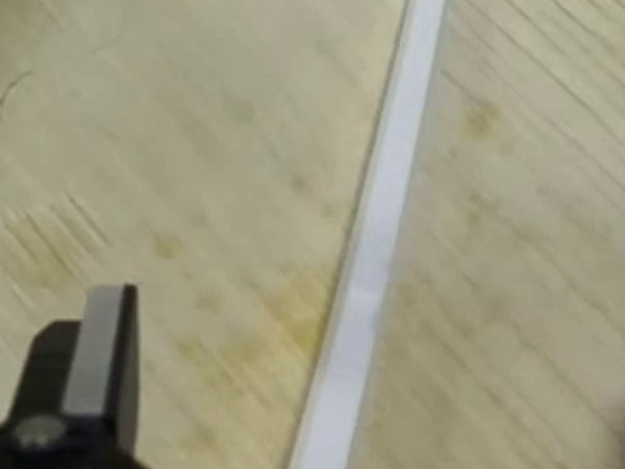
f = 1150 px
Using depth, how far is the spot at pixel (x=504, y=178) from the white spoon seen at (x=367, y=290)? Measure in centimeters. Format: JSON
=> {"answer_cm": 2.9}
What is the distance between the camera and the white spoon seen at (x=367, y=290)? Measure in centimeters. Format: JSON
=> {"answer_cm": 19.4}
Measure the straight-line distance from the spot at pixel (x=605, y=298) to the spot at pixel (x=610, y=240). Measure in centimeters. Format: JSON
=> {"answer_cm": 1.0}
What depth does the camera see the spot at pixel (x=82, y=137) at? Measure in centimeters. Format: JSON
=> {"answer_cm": 19.2}
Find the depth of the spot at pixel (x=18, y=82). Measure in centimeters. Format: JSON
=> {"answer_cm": 18.7}
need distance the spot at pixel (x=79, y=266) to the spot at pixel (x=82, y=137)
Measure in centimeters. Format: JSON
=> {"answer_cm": 2.2}
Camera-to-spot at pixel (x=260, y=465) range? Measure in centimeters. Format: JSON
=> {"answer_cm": 19.2}
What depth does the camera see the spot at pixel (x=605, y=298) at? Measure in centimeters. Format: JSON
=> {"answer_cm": 19.3}
